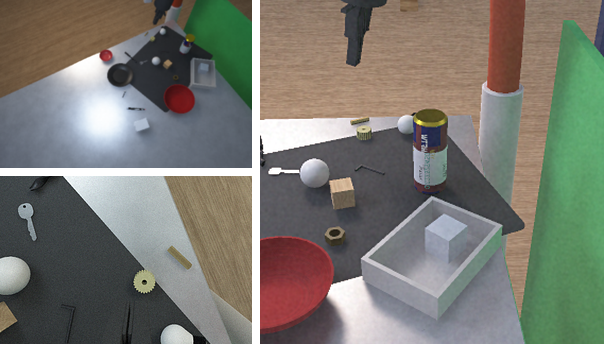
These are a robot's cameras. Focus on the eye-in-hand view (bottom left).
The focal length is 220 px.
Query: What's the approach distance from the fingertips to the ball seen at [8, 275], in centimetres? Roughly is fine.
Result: 11 centimetres or so.
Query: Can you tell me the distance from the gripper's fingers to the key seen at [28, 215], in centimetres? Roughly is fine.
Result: Around 22 centimetres to the key seen at [28, 215].
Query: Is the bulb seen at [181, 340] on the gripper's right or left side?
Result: Right.
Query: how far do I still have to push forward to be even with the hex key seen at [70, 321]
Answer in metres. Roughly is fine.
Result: 0.13 metres.
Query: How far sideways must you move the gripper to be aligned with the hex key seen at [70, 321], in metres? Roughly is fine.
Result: Looks like 0.09 metres to the left.
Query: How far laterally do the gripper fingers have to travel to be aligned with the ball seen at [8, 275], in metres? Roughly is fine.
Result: Roughly 0.15 metres to the left for the ball seen at [8, 275].
